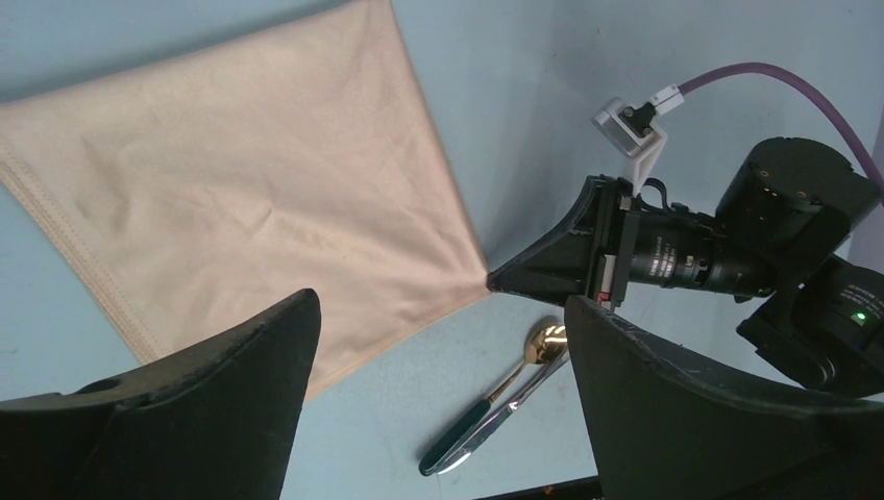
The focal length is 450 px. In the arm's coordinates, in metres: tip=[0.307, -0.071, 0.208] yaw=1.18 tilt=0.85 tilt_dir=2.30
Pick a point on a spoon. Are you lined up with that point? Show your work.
Spoon: at (547, 343)
Spot straight below the gripper: (319, 242)
Gap right in the picture ≈ 0.210 m
Gap up in the picture ≈ -0.108 m
Picture right, in the arm's axes = (cos(yaw), sin(yaw)) = (cos(1.18), sin(1.18)) = (0.381, 0.925)
Picture up, in the arm's axes = (-sin(yaw), cos(yaw)) = (-0.925, 0.381)
Move = gap right × picture right + gap up × picture up = 0.210 × (0.381, 0.925) + (-0.108) × (-0.925, 0.381) = (0.180, 0.153) m
Goal = tip + move = (0.307, -0.071) + (0.180, 0.153) = (0.487, 0.082) m
Length of the move = √(0.180² + 0.153²) = 0.236 m
Lined up (within 0.02 m)? 0.236 ≥ 0.02, so no
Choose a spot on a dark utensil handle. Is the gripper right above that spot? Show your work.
Dark utensil handle: at (462, 427)
Spot straight below the gripper: (319, 242)
Gap right in the picture ≈ 0.118 m
Gap up in the picture ≈ -0.174 m
Picture right, in the arm's axes = (cos(yaw), sin(yaw)) = (cos(1.18), sin(1.18)) = (0.381, 0.925)
Picture up, in the arm's axes = (-sin(yaw), cos(yaw)) = (-0.925, 0.381)
Move = gap right × picture right + gap up × picture up = 0.118 × (0.381, 0.925) + (-0.174) × (-0.925, 0.381) = (0.206, 0.043) m
Goal = tip + move = (0.307, -0.071) + (0.206, 0.043) = (0.513, -0.028) m
Length of the move = √(0.206² + 0.043²) = 0.210 m
Lined up (within 0.02 m)? 0.210 ≥ 0.02, so no
